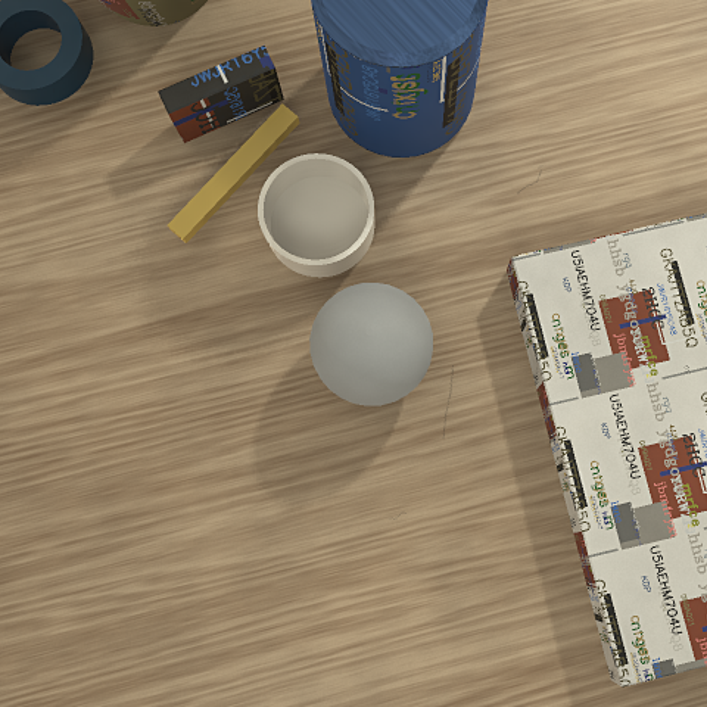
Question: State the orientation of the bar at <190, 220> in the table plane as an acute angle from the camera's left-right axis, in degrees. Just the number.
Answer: 49

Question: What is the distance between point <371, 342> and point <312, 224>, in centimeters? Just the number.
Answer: 9

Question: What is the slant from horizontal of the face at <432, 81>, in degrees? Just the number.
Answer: 90

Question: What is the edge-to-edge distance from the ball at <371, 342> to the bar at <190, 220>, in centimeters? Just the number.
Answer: 8

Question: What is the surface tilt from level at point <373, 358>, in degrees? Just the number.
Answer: 24

